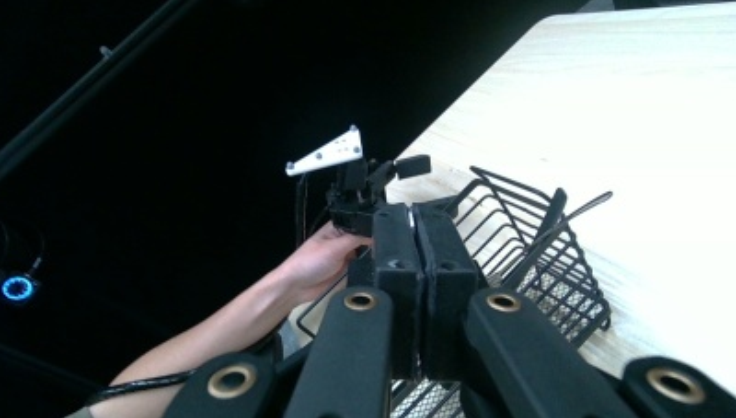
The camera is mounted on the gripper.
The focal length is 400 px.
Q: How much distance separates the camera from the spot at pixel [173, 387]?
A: About 40.2 cm
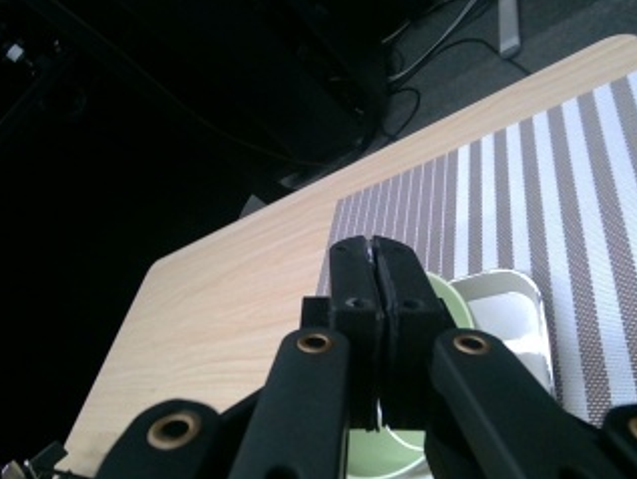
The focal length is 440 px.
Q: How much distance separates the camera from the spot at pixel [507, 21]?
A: About 159.1 cm
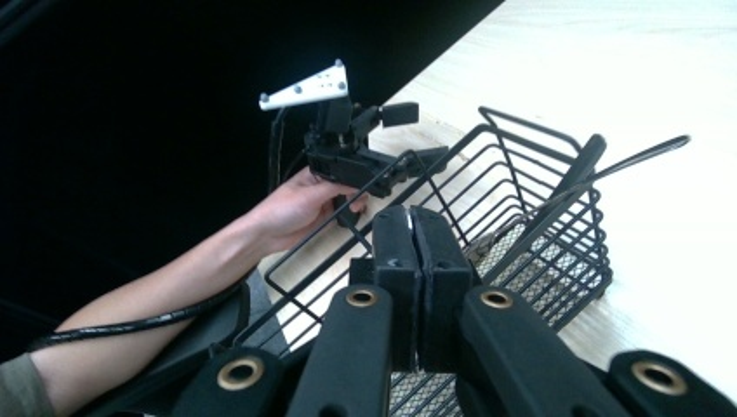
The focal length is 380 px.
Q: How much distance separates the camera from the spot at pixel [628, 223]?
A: About 27.8 cm
